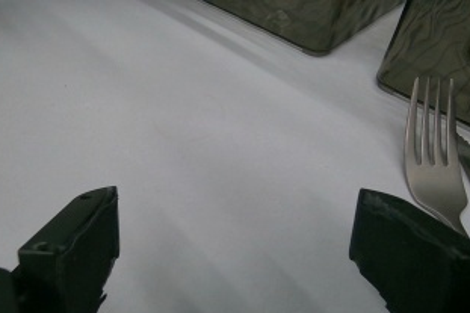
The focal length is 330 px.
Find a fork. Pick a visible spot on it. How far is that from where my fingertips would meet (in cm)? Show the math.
Where the fingertips would meet: pixel (227, 200), depth ≈ 11.2 cm
Fork: pixel (432, 168), depth ≈ 15.0 cm
Forward = object depth − fingertip depth = 15.0 − 11.2 = 3.8 cm
Right of the fingertips ≈ 9.7 cm
Down from the fingertips ≈ -1.2 cm
Straight-line distance = √(forward² + right² + down²) = √(3.8² + 9.7² + (-1.2)²) = 10.5 cm
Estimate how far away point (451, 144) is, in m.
0.16
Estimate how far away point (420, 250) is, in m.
0.07
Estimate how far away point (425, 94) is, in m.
0.17
